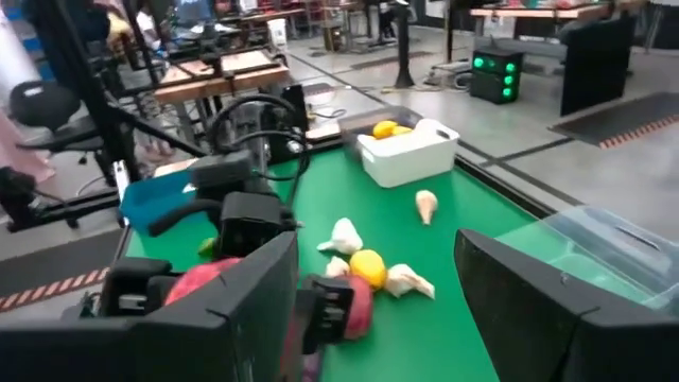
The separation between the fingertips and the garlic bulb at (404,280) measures 392 mm.
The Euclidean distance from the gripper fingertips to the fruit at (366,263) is 401 mm.
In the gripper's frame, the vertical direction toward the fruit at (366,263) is down.
